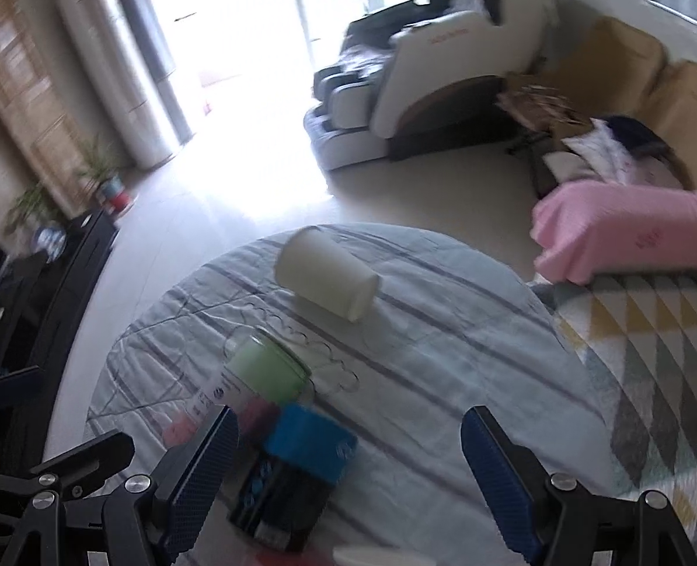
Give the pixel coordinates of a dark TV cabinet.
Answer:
(34, 293)

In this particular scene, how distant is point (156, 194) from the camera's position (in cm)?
202.7

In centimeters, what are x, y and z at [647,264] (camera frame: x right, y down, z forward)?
(75.3, -7.2, 67.7)

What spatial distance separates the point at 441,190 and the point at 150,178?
1.935 m

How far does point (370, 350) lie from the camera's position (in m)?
0.341

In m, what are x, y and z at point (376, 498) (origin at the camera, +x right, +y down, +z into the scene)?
(0.023, 0.173, 0.254)

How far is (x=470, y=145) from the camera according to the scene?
5.937 ft

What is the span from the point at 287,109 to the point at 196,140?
72.4cm

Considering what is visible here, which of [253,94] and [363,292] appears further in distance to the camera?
[253,94]

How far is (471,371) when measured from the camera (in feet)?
1.017

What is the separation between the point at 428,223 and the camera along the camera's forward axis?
1.482 metres

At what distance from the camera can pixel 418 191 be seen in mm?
1627

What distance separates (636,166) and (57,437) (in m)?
2.390

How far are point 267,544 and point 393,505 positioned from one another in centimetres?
10.7

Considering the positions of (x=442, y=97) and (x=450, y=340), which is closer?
(x=450, y=340)

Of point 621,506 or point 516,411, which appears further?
point 516,411

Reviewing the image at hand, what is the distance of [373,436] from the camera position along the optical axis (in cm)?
28.8

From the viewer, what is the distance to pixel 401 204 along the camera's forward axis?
5.201 feet
